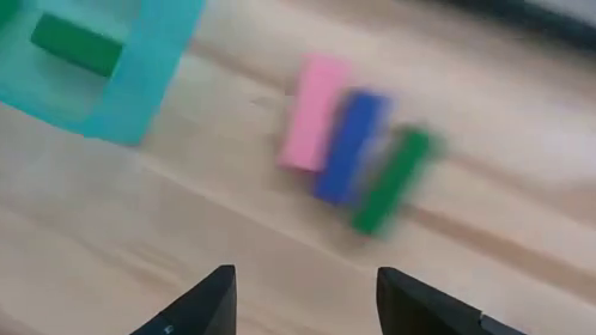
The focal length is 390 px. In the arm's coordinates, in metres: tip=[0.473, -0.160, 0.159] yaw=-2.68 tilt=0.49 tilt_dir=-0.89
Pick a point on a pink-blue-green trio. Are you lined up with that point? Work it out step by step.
Pink-blue-green trio: at (353, 132)
Going straight down, the gripper lands at: (324, 270)
Gap right in the picture ≈ 0.019 m
Gap up in the picture ≈ 0.088 m
Picture right, in the arm's axes = (cos(yaw), sin(yaw)) = (cos(-2.68), sin(-2.68)) = (-0.895, -0.445)
Picture up, in the arm's axes = (-sin(yaw), cos(yaw)) = (0.445, -0.895)
Move = gap right × picture right + gap up × picture up = 0.019 × (-0.895, -0.445) + 0.088 × (0.445, -0.895) = (0.022, -0.087) m
Goal = tip + move = (0.473, -0.160) + (0.022, -0.087) = (0.495, -0.247) m
Distance to move = √(0.022² + (-0.087)²) = 0.090 m
Lined up (within 0.02 m)? 0.090 ≥ 0.02, so no
